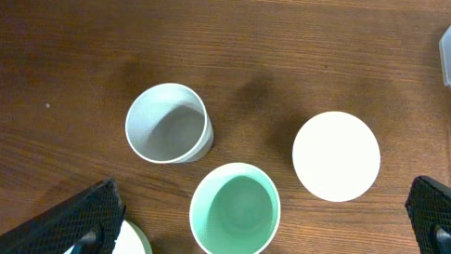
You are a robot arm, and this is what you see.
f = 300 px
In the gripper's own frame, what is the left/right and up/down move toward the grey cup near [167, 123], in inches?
4.6in to the left, then 4.8in down
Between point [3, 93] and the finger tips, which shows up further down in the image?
the finger tips
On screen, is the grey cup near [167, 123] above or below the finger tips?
above
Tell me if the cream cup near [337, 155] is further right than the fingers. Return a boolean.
true
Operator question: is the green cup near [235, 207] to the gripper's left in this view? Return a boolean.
true
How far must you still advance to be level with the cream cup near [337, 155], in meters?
0.141m
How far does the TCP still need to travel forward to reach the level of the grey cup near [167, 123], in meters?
0.229m
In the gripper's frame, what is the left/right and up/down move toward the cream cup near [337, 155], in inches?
2.4in to the right, then 3.9in down
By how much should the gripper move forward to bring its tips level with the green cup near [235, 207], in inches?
6.6in
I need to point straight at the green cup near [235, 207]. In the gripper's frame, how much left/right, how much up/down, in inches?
1.4in to the left, then 7.5in down
